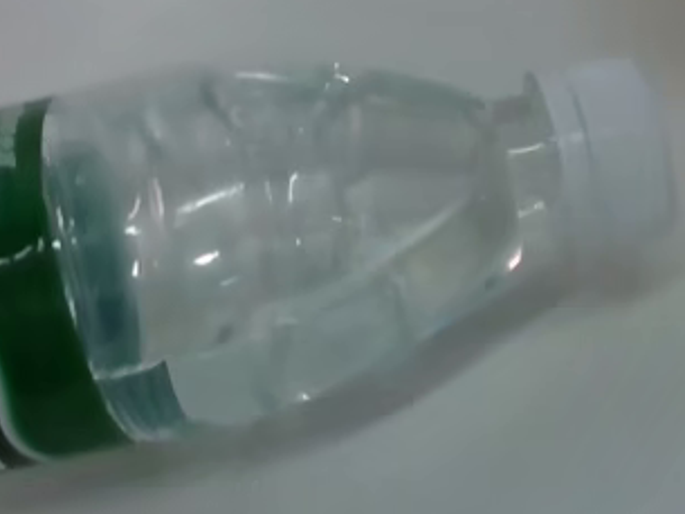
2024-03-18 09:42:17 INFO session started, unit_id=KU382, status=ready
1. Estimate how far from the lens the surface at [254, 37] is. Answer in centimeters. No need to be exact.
29
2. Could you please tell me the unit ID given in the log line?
KU382
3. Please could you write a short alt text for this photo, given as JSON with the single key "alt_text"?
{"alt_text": "A clear plastic bottle with a white cap and a green label lying on its side on a pale surface"}
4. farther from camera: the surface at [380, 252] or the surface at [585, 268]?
surface at [585, 268]
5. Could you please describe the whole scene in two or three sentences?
A clear plastic bottle with a white cap lies on its side on a plain, pale grey surface. Part of a green label shows at the left edge, and clear liquid seems to be inside. The picture is slightly blurry, with bright glints on the plastic and a soft shadow below.
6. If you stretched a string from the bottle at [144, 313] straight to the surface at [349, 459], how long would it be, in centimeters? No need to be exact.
6
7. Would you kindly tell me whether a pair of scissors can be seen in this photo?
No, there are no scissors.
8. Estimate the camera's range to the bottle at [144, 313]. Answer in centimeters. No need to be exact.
21
